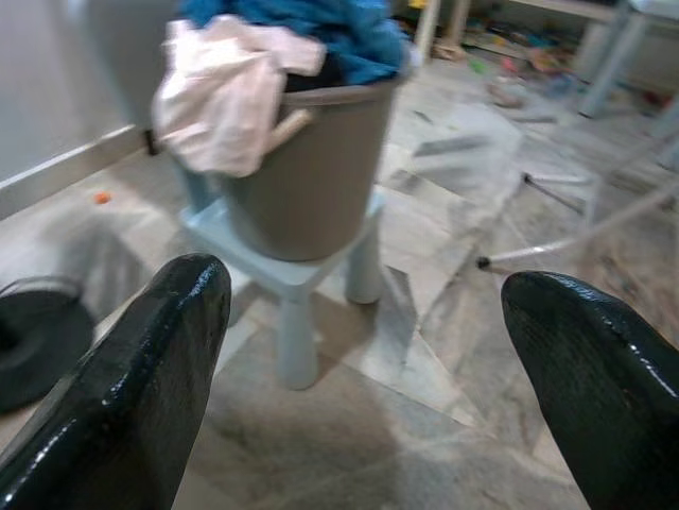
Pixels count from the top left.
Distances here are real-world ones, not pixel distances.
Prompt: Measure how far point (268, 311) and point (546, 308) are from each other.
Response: 0.924 metres.

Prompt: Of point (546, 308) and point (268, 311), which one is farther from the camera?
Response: Point (268, 311).

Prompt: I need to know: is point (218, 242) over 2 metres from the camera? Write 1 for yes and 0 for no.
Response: 0

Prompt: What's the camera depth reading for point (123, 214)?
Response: 1.163 metres.

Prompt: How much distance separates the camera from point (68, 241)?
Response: 1.073 metres.

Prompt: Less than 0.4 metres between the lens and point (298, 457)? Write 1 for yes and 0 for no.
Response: 0

